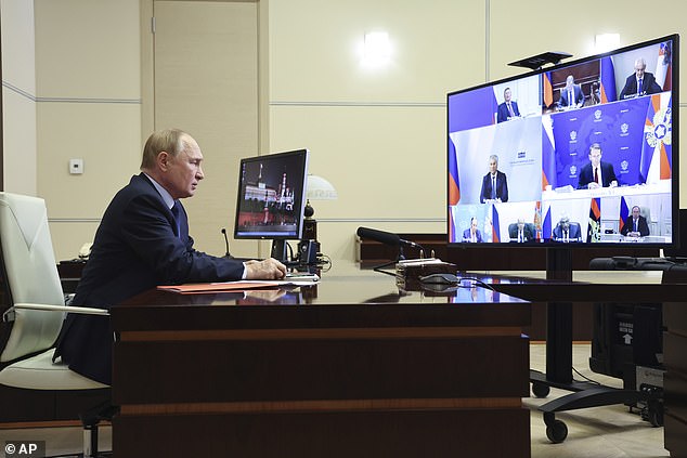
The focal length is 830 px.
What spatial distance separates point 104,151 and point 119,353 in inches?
183

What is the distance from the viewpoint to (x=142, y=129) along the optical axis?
5957 mm

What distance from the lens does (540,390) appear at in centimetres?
410

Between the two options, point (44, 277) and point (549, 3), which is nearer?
point (44, 277)

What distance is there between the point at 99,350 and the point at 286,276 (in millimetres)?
585

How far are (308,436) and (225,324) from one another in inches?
10.5

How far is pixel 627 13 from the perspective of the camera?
6.23 m

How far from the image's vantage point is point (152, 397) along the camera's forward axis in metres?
1.55

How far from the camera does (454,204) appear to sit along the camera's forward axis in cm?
333

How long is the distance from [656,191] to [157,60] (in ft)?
14.2

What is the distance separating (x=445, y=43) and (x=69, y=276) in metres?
3.34

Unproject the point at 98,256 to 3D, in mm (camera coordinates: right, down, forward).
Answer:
(-752, 83, 2549)

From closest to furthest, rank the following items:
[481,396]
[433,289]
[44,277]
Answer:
[481,396] → [433,289] → [44,277]

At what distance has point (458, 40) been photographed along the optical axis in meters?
6.11

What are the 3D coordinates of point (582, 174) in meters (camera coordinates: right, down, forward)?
(0.78, -0.18, 2.71)

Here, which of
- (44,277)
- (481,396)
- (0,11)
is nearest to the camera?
(481,396)

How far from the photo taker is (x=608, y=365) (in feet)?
13.5

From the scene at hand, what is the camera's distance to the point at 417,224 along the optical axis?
6094 mm

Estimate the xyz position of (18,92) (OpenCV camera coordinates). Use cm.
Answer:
(-215, -90, 550)

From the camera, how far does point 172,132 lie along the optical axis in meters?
2.81

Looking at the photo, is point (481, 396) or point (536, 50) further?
point (536, 50)

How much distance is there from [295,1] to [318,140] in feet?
3.35
